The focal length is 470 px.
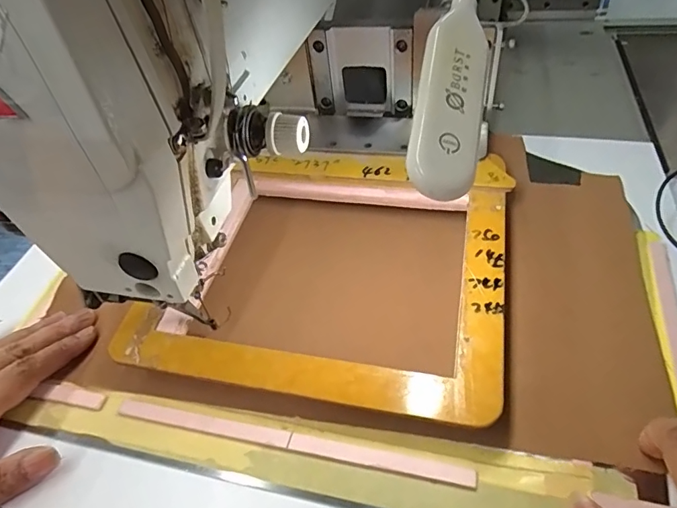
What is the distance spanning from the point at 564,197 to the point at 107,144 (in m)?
0.339

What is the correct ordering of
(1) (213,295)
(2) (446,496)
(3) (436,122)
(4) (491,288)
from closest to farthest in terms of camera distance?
(3) (436,122), (2) (446,496), (4) (491,288), (1) (213,295)

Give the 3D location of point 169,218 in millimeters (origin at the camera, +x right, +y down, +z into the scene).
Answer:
(-70, -15, 193)

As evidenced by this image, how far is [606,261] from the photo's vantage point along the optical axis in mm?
333

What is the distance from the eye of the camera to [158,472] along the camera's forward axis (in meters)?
0.261

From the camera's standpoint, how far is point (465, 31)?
20.7 cm

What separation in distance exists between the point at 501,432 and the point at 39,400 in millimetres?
281

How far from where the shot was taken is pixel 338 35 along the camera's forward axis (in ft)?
1.257

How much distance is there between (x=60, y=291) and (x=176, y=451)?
0.176 m

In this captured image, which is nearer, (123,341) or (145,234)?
(145,234)

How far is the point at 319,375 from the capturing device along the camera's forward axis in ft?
0.881

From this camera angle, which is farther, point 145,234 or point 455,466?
point 455,466

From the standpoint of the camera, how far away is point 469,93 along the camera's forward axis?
0.648 feet

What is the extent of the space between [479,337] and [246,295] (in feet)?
0.548

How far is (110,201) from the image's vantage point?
18.2 centimetres

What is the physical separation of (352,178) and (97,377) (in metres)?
0.230

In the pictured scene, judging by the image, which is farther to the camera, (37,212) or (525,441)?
(525,441)

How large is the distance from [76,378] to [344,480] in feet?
0.621

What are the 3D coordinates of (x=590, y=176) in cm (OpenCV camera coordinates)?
(20.8, -6.4, 38.5)

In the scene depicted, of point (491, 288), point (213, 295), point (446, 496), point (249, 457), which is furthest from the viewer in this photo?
point (213, 295)

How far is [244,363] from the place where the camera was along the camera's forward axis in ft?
0.911

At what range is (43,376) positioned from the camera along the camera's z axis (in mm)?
294

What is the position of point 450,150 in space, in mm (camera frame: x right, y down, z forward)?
(45, -41, 186)
